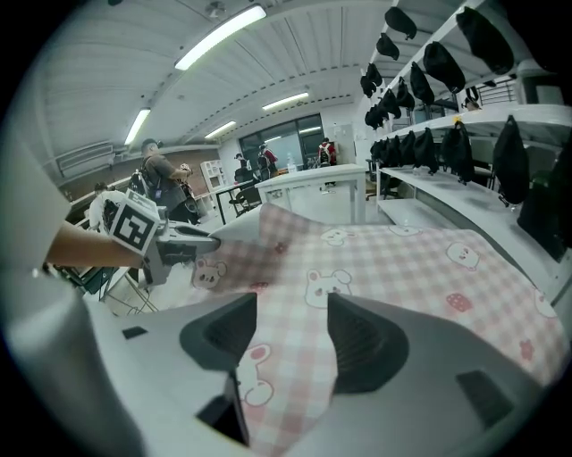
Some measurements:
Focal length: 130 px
Does the camera see the spot at pixel [319, 203] at a greater distance than the spot at pixel [342, 118]? True or false?
False
Am I right that the spot at pixel [335, 240] is closer to the camera than the spot at pixel [318, 187], or not? True or false?
True
What is the depth value of the spot at pixel [332, 158], in metres? Answer in a sentence.
In camera coordinates, the spot at pixel [332, 158] has a depth of 3.48m.
dist the spot at pixel [342, 118] to the spot at pixel [307, 203], in metres? Answer in a sentence.
In the real scene, the spot at pixel [342, 118] and the spot at pixel [307, 203] are separated by 3.11m, point to point.
Guess how far the spot at pixel [307, 203] is from the lens. I need it in metres. Answer in a sentence.
Measured from the camera, the spot at pixel [307, 203] is 2.81m away.
